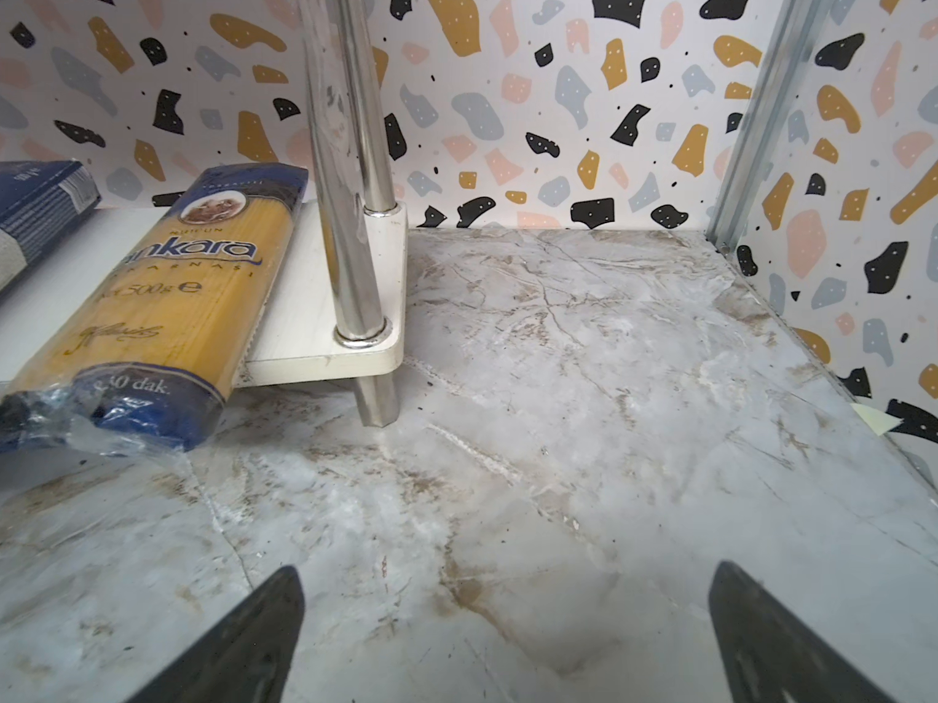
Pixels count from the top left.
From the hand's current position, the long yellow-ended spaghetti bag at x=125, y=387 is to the left.
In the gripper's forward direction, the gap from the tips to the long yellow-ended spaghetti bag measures 67 mm.
